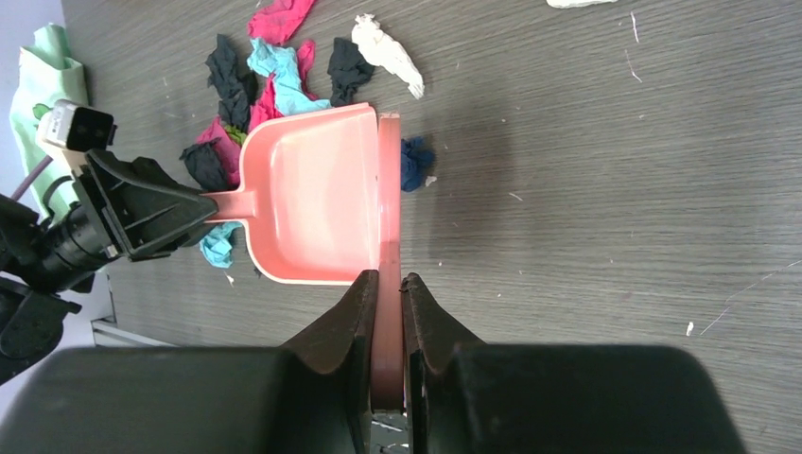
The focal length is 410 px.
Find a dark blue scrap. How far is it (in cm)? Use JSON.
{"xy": [416, 155], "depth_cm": 29.5}
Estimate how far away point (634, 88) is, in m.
0.226
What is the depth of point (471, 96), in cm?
27.8
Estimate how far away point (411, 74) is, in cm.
28.4
